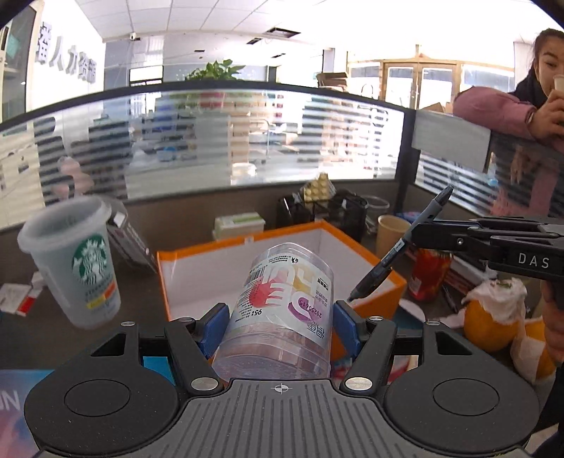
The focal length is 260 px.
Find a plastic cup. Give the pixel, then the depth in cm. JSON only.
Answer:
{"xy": [76, 261], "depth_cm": 26.8}

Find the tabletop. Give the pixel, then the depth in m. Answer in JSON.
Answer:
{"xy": [141, 292], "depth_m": 0.413}

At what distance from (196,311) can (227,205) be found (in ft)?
0.771

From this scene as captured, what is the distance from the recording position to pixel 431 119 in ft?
1.889

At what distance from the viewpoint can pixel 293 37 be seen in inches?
156.71

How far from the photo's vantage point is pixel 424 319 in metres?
0.395

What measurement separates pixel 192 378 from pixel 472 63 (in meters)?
4.695

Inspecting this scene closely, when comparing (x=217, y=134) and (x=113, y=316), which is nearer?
(x=113, y=316)

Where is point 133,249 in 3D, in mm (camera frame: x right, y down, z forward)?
(-258, 10, 402)

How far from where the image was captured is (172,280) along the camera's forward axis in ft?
1.206

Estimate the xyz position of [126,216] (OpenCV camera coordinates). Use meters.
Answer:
(-0.243, -0.041, 0.357)

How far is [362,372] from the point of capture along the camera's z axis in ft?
0.217

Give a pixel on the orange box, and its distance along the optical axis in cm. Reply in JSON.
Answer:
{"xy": [197, 254], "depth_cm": 36.9}

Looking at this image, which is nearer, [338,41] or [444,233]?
[444,233]

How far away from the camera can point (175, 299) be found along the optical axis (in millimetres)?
387

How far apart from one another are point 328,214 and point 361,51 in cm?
550.7

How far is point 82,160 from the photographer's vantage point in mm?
363

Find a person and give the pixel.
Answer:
[511, 109]

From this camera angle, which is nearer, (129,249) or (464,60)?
(129,249)

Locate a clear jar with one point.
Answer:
(282, 307)

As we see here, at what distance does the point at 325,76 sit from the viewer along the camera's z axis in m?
4.378

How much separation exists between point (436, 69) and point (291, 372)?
4889 mm
